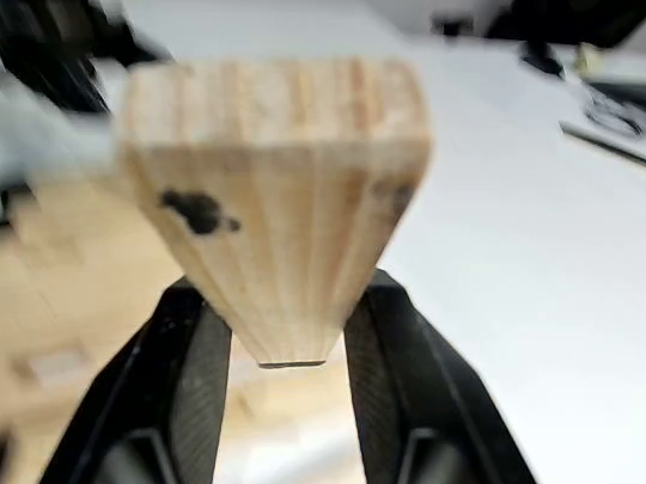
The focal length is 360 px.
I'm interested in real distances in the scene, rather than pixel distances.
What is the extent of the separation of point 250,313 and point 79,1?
0.27 metres

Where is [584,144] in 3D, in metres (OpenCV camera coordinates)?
(0.374, -0.141, 0.547)

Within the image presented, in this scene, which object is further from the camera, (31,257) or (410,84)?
(31,257)

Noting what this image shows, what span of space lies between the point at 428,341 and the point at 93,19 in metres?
0.30

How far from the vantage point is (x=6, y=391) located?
187 mm

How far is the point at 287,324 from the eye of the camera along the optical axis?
76 millimetres

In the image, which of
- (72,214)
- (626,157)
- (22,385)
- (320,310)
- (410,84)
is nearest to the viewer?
(410,84)

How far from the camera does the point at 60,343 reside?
0.21m

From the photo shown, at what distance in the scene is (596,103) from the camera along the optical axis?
66.4cm

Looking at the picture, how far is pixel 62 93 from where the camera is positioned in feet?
0.74

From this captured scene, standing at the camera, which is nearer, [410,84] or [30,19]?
[410,84]

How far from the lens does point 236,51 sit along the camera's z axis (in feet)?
1.70

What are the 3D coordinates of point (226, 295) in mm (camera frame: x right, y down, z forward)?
(-17, 9, 62)

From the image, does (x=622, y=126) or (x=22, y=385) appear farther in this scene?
(x=622, y=126)

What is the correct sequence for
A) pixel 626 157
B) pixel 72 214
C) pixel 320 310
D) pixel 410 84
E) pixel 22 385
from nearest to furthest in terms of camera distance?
pixel 410 84, pixel 320 310, pixel 22 385, pixel 72 214, pixel 626 157

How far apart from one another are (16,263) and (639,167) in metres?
0.73

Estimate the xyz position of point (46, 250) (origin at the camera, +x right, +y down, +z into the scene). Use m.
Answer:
(-0.195, 0.006, 0.245)

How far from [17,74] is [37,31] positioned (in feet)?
0.11

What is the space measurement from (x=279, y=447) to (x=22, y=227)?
0.24 meters

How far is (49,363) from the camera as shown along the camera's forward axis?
0.20 meters

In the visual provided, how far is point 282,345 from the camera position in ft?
0.29

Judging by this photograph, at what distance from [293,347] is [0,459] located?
191 mm

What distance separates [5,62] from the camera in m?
0.23
